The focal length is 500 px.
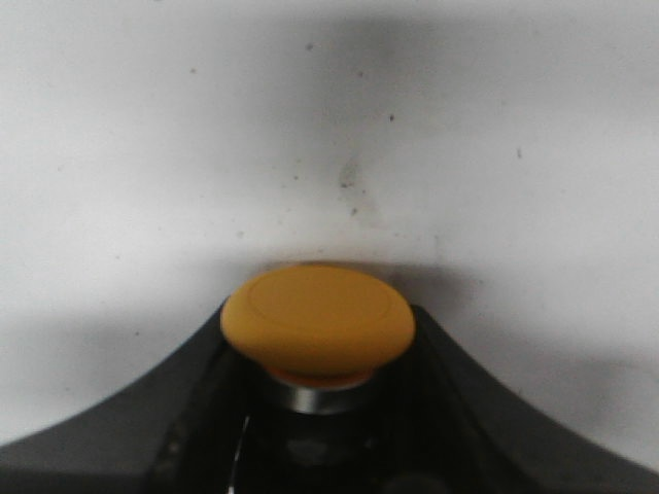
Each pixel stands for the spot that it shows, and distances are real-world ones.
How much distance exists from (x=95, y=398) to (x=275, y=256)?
5.6cm

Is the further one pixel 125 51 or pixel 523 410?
pixel 125 51

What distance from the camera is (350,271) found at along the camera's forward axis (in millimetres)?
113

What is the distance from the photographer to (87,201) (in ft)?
0.37

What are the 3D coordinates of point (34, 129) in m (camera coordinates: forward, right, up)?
(0.109, -0.063, 0.020)

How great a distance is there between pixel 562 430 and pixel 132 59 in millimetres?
104

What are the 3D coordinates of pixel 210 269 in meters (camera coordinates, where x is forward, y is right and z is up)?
(0.116, -0.028, -0.010)

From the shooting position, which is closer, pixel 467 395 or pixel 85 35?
pixel 467 395

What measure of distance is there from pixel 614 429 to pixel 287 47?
0.398 ft

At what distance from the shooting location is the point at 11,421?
123mm

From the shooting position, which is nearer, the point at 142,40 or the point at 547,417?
the point at 547,417

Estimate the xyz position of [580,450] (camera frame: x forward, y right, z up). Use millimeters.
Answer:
(67, 33, -30)

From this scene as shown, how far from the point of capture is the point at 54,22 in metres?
0.10

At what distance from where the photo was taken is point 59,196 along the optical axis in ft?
0.37

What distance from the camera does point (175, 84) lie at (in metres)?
0.11

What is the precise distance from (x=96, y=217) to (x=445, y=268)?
0.262ft

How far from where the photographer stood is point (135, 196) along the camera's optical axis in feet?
0.37

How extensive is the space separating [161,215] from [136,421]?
2.15 inches

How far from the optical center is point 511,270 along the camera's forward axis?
0.388ft

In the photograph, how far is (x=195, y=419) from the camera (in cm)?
7.1
